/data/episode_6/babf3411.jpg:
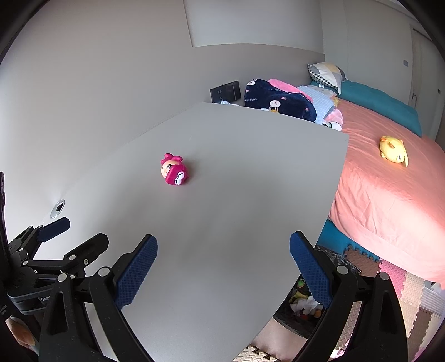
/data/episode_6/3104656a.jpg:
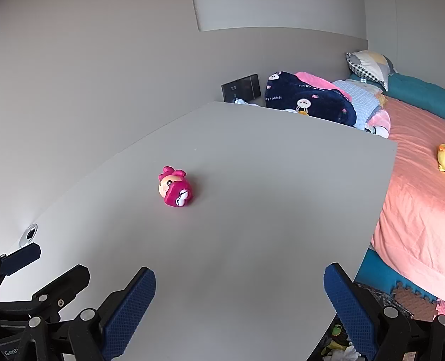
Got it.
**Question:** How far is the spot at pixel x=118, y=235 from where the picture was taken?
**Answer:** The z-distance from the camera to the spot at pixel x=118, y=235 is 0.250 meters.

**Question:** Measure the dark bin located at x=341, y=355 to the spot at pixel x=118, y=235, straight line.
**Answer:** The Euclidean distance from the dark bin located at x=341, y=355 to the spot at pixel x=118, y=235 measures 0.820 meters.

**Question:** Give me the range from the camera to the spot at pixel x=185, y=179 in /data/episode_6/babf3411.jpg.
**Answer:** The distance from the camera to the spot at pixel x=185, y=179 in /data/episode_6/babf3411.jpg is 0.270 meters.

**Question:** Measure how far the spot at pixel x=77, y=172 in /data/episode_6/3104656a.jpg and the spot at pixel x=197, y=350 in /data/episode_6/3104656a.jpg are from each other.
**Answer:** The spot at pixel x=197, y=350 in /data/episode_6/3104656a.jpg lies at a distance from the spot at pixel x=77, y=172 in /data/episode_6/3104656a.jpg of about 0.424 meters.

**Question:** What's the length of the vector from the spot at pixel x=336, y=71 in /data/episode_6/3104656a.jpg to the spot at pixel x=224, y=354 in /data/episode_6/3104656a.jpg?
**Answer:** The vector from the spot at pixel x=336, y=71 in /data/episode_6/3104656a.jpg to the spot at pixel x=224, y=354 in /data/episode_6/3104656a.jpg has a length of 1.616 meters.

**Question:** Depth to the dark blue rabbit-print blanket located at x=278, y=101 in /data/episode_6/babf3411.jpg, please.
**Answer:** Looking through the camera, the dark blue rabbit-print blanket located at x=278, y=101 in /data/episode_6/babf3411.jpg is about 0.547 meters away.

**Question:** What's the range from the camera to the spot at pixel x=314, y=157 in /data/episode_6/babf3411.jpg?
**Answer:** The spot at pixel x=314, y=157 in /data/episode_6/babf3411.jpg lies at roughly 0.269 meters from the camera.

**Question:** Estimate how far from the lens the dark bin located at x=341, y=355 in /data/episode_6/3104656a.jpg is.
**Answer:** In camera coordinates, the dark bin located at x=341, y=355 in /data/episode_6/3104656a.jpg has a depth of 0.500 meters.

